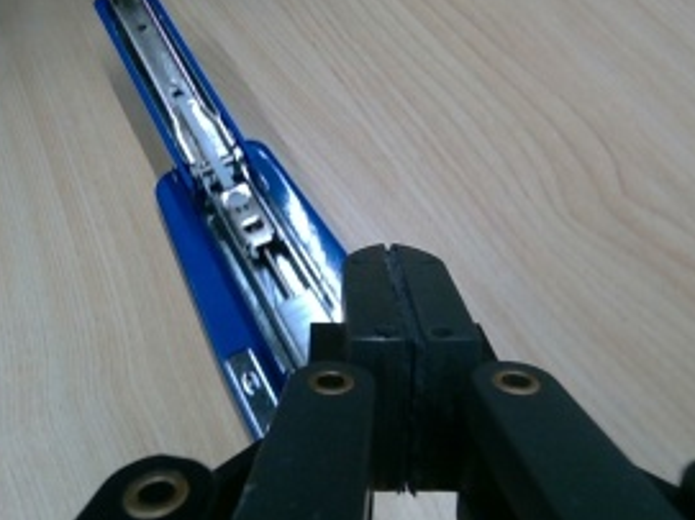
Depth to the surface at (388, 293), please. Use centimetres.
8.9 centimetres
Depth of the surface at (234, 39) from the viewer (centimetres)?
27.2 centimetres
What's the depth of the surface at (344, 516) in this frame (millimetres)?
49 millimetres
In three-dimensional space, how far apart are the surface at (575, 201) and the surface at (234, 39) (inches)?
7.0 inches
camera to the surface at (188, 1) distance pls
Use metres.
0.289 metres
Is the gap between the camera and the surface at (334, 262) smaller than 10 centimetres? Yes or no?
no
